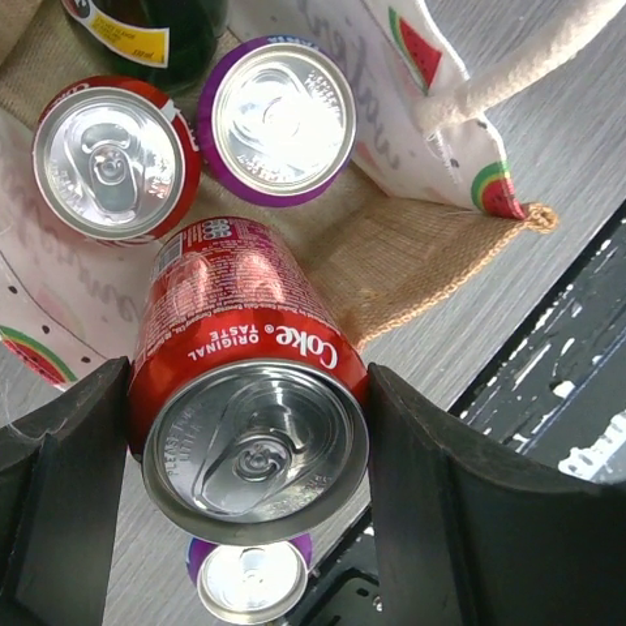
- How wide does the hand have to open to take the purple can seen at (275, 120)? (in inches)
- It's about 2.3 inches across.
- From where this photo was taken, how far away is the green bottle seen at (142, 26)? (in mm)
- Close to 175 millimetres.
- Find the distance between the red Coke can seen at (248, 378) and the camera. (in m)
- About 0.112 metres from the camera.
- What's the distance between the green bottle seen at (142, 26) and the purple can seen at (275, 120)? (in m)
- Around 0.056 metres.
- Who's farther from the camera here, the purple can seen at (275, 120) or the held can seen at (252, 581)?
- I think the held can.
